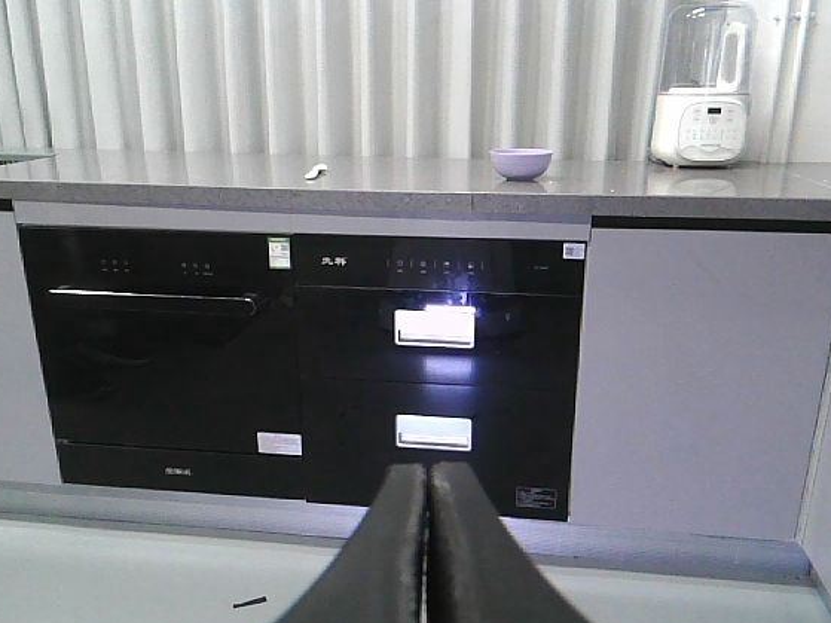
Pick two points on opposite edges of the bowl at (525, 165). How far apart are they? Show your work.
Real size ≈ 11.5 cm
Endpoints: (492, 165), (549, 165)
Size in pixels = 549 - 492 = 57 px
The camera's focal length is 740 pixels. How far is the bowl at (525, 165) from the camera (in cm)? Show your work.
Depth = focal length × real size / size in pixels = 740 × 11.5 / 57 = 149.3 cm
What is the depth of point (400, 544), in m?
0.09
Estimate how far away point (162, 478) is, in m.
1.71
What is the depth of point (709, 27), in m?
1.72
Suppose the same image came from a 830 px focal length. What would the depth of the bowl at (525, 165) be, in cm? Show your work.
Depth = focal length × real size / size in pixels = 830 × 11.5 / 57 = 167.5 cm
